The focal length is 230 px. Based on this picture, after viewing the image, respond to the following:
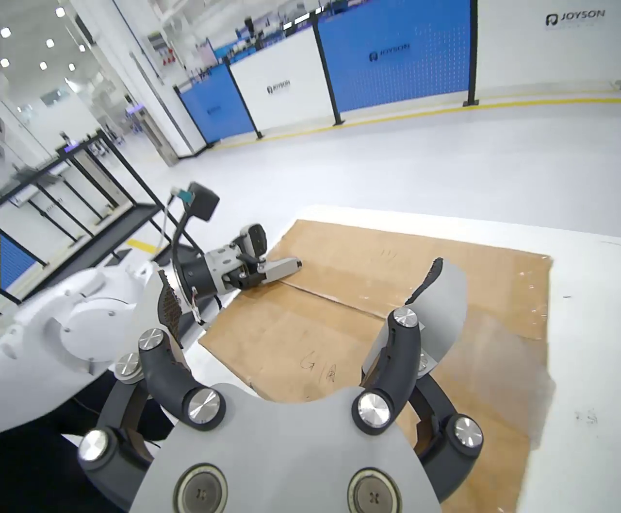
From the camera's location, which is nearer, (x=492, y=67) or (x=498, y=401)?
(x=498, y=401)

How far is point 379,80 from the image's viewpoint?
2383 mm

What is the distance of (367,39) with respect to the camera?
7.097ft

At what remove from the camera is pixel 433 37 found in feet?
6.225

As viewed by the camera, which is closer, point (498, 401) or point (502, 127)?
point (498, 401)

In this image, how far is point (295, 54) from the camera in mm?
2616

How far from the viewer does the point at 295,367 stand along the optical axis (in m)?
0.226

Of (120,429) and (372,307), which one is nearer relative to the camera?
(120,429)

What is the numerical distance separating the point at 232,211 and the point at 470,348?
7.687ft

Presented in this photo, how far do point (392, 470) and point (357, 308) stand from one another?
205 mm

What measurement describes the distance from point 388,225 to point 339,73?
2773 millimetres

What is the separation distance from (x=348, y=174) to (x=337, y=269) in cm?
191.9

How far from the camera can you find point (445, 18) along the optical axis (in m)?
1.761

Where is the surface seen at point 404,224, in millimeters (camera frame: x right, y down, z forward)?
(241, -55, 516)

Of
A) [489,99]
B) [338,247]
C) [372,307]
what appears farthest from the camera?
[489,99]

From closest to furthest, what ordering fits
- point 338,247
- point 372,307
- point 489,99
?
point 372,307 → point 338,247 → point 489,99

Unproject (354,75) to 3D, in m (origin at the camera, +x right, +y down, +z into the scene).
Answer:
(0.634, -1.896, 2.461)

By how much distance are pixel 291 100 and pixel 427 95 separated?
5.481ft

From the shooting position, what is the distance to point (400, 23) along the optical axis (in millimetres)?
1943

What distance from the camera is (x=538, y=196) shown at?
3.860ft

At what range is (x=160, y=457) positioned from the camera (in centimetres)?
4.8

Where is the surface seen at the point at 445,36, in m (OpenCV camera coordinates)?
(1.308, -1.859, 1.848)

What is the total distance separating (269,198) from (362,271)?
6.824 ft
